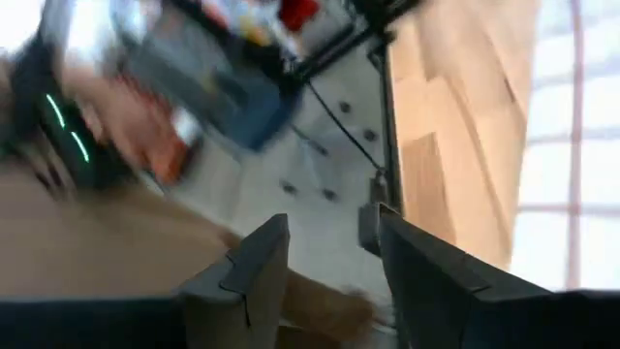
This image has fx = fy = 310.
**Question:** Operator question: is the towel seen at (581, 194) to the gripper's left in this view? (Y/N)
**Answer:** N

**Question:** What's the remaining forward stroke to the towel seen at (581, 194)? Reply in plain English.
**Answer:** Only counting the approach direction, the towel seen at (581, 194) is forward of the fingertip plane by 13.3cm.

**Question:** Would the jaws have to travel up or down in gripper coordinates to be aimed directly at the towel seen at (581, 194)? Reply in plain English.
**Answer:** To aim directly at the towel seen at (581, 194), the end effector must shift, in its own frame, down.

